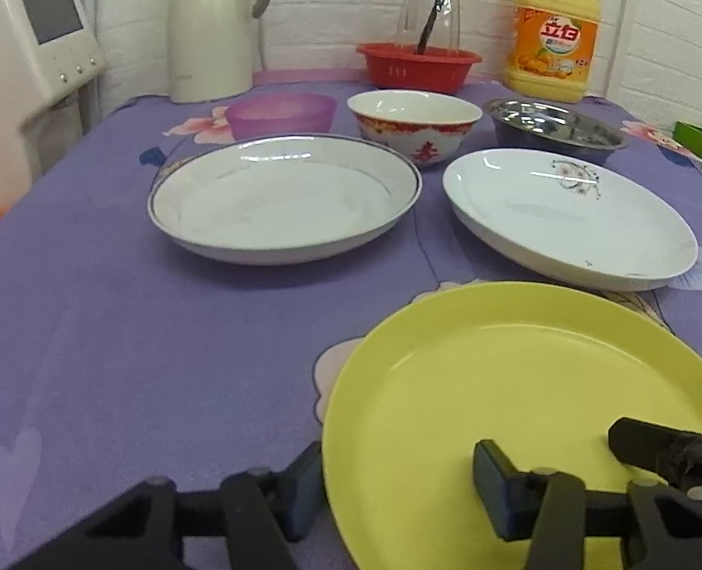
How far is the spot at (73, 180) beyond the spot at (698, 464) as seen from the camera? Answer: 28.7 cm
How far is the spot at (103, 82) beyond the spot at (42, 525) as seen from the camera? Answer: 54.8 cm
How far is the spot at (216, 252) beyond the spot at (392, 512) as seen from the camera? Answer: 9.7 cm
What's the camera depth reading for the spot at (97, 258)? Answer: 27.4 cm
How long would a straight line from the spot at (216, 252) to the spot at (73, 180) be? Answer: 27.3 cm
